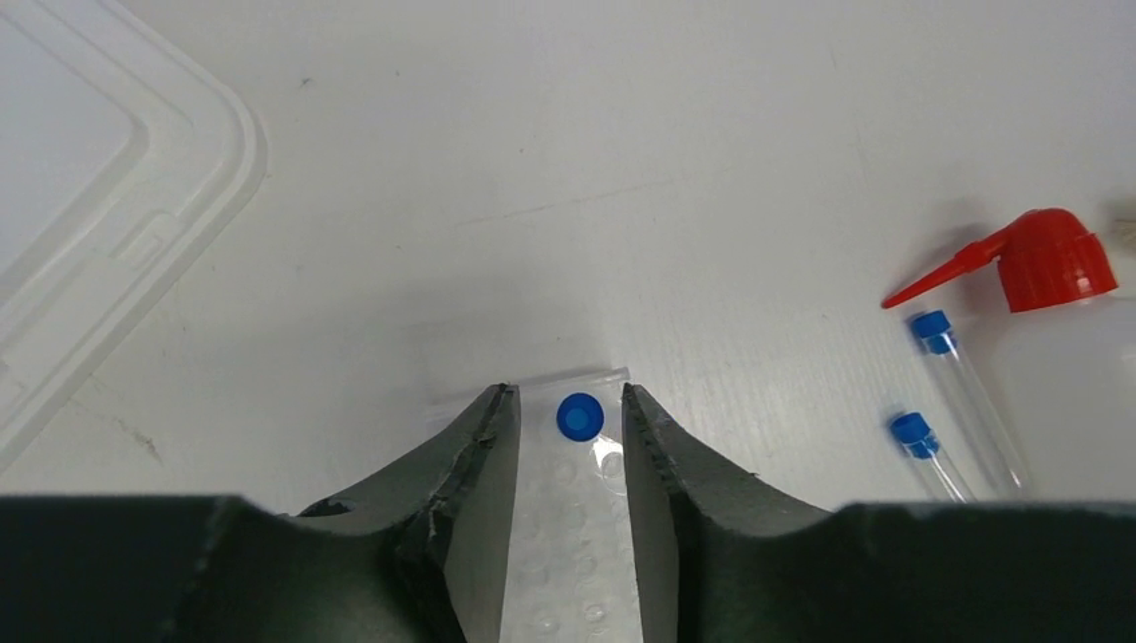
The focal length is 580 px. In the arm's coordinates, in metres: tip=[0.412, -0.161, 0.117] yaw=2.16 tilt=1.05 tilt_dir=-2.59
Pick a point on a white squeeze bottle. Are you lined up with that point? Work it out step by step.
White squeeze bottle: at (1058, 355)
Spot straight below the gripper: (566, 401)
Offset right in the picture ~ 0.186 m
Offset up in the picture ~ 0.019 m
Picture right, in the arm's axes = (cos(yaw), sin(yaw)) = (cos(2.16), sin(2.16)) = (-0.556, 0.831)
Picture up, in the arm's axes = (-sin(yaw), cos(yaw)) = (-0.831, -0.556)
Move = offset right * picture right + offset up * picture up = 0.186 * (-0.556, 0.831) + 0.019 * (-0.831, -0.556) = (-0.119, 0.144) m
Goal = tip + move = (0.412, -0.161) + (-0.119, 0.144) = (0.293, -0.017) m
Length of the move = sqrt((-0.119)**2 + 0.144**2) = 0.187 m
Lined up (within 0.02 m)? 0.187 >= 0.02, so no
